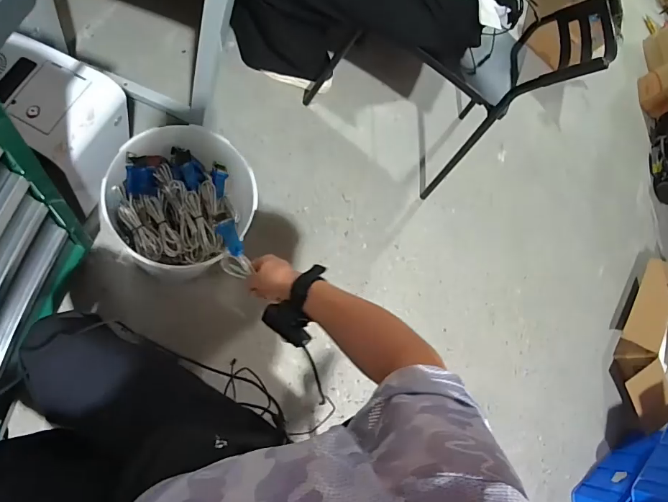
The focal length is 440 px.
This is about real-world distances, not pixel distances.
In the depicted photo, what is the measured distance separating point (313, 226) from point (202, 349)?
1.503 feet

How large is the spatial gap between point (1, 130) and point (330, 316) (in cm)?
43.7

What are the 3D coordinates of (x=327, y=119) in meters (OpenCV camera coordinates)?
(-0.007, -0.406, 1.327)

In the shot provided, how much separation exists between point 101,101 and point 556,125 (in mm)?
1834

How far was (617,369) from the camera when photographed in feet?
5.197

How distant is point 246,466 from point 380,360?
0.225 metres

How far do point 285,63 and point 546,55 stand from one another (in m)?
1.397

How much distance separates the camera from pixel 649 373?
1.495 meters

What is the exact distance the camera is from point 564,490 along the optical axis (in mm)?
1515

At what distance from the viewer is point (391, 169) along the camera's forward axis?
4.481 ft

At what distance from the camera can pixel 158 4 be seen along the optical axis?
3.874 feet

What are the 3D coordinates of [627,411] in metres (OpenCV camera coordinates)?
(1.361, 0.624, 1.570)

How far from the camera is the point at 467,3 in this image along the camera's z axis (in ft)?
2.611

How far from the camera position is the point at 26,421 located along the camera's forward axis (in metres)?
0.860

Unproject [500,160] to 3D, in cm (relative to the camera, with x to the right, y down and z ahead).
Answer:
(63.8, -35.5, 157.9)

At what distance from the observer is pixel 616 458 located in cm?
147.5

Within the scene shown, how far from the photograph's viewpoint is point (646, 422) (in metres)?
1.503
